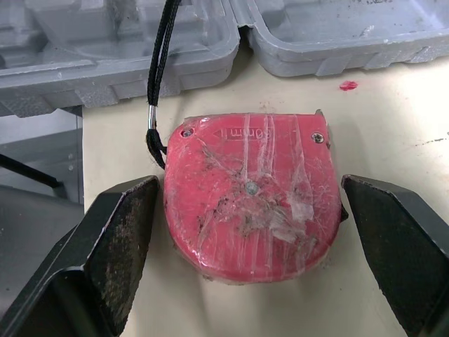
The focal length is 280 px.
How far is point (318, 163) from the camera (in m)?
0.089
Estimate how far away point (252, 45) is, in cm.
12.3
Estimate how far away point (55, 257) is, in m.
0.057
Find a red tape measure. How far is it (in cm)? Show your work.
Pixel: (250, 196)
Edge pixels: (164, 198), (339, 198)
Span in the image = 339 - 164 = 175 px
Physical span ~ 5.5 cm
Distance = focal length * physical span / span in the image = 280 * 5.5 / 175 = 8.8 cm
